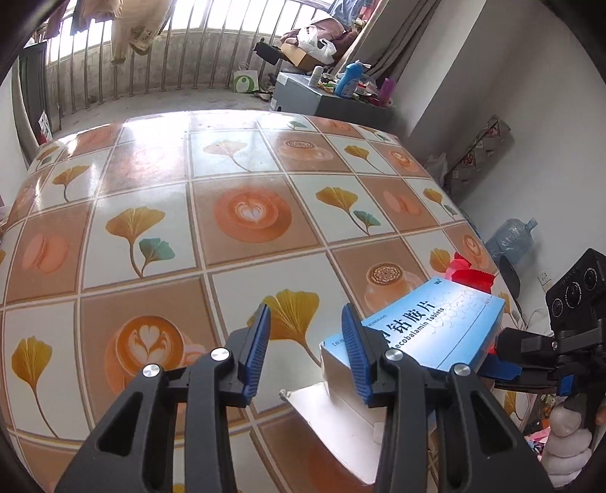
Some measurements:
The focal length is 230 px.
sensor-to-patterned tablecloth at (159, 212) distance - 16.3 cm
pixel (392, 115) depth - 117.3 cm
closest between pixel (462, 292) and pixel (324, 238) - pixel (462, 292)
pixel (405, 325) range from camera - 11.5 cm
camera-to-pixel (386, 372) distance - 7.2 cm
